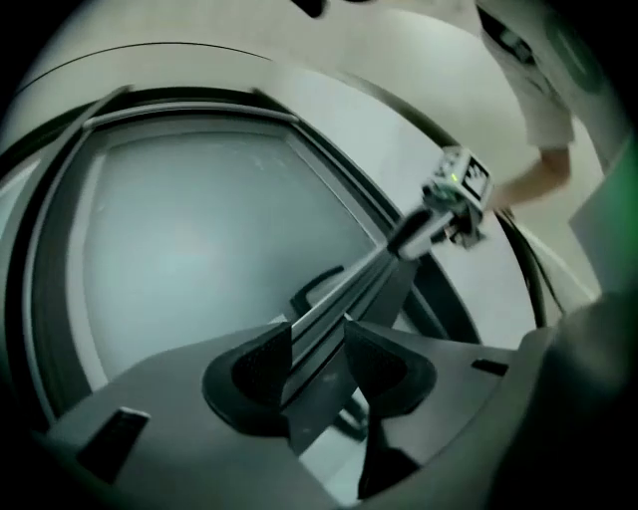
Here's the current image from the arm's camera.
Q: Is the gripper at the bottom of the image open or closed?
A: It is open.
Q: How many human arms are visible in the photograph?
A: One human arm is visible.
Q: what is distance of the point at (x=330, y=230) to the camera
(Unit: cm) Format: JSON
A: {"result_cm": 42.0}
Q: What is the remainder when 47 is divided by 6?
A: The remainder is 5.
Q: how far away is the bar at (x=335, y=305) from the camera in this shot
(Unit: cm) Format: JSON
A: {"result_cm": 21.4}
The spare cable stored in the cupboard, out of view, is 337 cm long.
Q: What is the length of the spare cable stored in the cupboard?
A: The spare cable is 337 cm long.
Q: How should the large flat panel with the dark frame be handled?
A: Gently, without scratching its surface.
